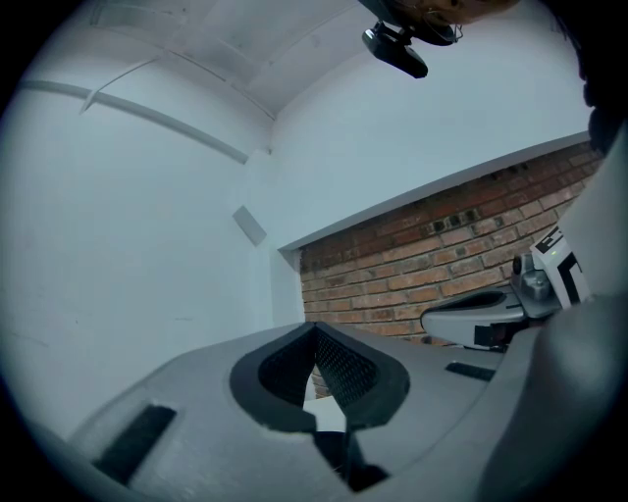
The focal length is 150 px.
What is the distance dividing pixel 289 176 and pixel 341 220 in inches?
20.70

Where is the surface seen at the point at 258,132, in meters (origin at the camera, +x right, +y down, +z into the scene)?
(-0.522, -1.102, 1.123)

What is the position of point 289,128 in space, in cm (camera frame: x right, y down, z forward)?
(-21.4, -107.1, 107.9)

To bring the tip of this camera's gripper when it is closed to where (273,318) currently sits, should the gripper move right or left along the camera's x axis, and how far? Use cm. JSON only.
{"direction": "left", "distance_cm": 20.9}

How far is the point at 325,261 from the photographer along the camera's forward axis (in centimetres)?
78.4

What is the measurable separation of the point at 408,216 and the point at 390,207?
0.345ft

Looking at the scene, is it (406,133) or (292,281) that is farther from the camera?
(292,281)

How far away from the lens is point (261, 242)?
2.772ft

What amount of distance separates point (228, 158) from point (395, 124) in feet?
3.49

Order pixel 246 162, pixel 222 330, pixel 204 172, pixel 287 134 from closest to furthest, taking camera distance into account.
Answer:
pixel 222 330, pixel 204 172, pixel 246 162, pixel 287 134

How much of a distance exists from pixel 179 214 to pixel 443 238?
116.5 centimetres

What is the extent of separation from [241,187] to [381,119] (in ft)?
2.92

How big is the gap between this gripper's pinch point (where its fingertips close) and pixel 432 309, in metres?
0.12

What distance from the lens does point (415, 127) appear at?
42.8 cm

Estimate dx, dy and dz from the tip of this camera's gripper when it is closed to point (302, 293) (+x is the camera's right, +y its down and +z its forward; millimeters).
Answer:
(-76, 202, 731)

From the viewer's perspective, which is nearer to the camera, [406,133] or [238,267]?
[406,133]

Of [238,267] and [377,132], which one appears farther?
[238,267]

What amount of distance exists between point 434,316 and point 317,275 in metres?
0.69

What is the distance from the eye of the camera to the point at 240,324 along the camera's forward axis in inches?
26.31

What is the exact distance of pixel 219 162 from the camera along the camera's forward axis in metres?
0.82

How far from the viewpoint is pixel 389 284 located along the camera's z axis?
1.826 ft

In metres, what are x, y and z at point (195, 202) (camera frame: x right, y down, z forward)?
(-0.637, -0.257, 0.650)

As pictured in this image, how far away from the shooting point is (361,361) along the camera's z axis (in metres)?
0.06

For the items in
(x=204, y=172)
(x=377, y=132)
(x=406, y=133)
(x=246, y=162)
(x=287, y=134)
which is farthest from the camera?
(x=287, y=134)

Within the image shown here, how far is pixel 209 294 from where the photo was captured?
59.8 cm

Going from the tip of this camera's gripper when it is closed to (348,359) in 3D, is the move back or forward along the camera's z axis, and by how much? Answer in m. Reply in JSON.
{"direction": "back", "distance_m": 0.046}

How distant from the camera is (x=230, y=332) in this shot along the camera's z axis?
0.61 m
